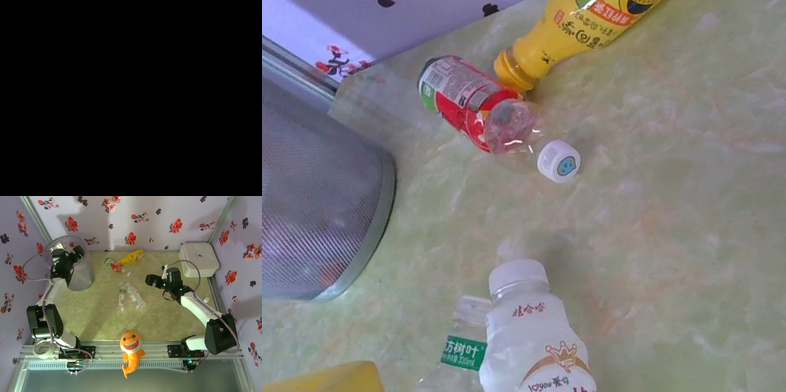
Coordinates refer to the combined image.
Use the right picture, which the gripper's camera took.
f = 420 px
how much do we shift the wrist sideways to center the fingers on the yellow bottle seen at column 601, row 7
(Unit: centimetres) right by 1.3 cm
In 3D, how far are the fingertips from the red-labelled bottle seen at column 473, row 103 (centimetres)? 31.5 cm
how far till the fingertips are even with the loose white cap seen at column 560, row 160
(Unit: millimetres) 237 mm
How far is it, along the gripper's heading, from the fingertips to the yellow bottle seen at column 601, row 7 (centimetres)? 30.3 cm
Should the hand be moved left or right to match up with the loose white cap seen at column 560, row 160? left
